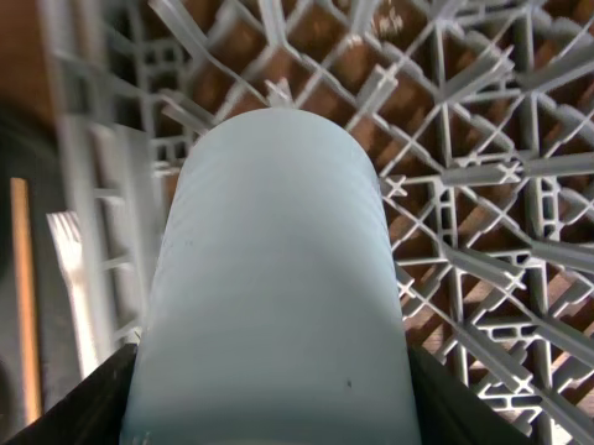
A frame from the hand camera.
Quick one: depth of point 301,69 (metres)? 0.28 metres
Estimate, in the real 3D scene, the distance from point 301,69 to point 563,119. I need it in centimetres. 17 centimetres
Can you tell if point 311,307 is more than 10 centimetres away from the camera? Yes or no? no
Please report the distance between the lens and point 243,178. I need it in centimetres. 10 centimetres
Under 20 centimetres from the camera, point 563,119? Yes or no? no
